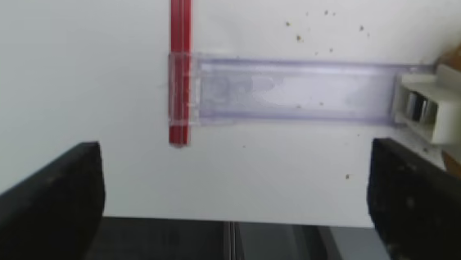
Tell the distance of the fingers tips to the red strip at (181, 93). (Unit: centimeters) 10.4 cm
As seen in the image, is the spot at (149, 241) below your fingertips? yes
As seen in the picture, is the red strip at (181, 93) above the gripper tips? yes
